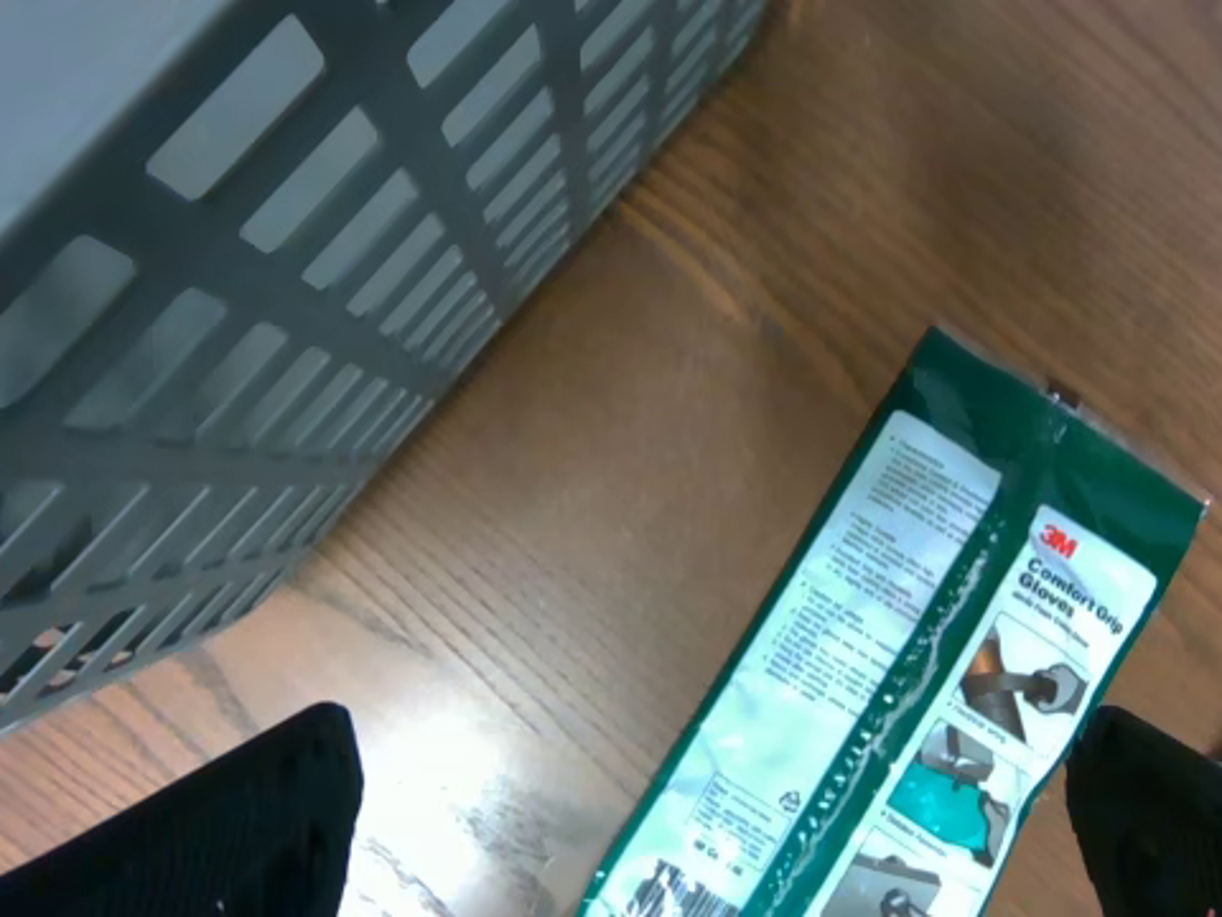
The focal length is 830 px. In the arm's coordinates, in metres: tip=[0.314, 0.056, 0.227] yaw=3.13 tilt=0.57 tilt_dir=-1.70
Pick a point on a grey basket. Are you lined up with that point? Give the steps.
Grey basket: at (299, 179)
Going straight down, the gripper lands at: (658, 611)
Gap right in the picture ≈ -0.058 m
Gap up in the picture ≈ 0.076 m
Picture right, in the arm's axes = (cos(yaw), sin(yaw)) = (cos(3.13), sin(3.13)) = (-1.000, 0.012)
Picture up, in the arm's axes = (-sin(yaw), cos(yaw)) = (-0.012, -1.000)
Move = gap right × picture right + gap up × picture up = -0.058 × (-1.000, 0.012) + 0.076 × (-0.012, -1.000) = (0.057, -0.077) m
Goal = tip + move = (0.314, 0.056) + (0.057, -0.077) = (0.371, -0.021) m
Length of the move = √(0.057² + (-0.077)²) = 0.096 m
Lined up (within 0.02 m)? 0.096 ≥ 0.02, so no
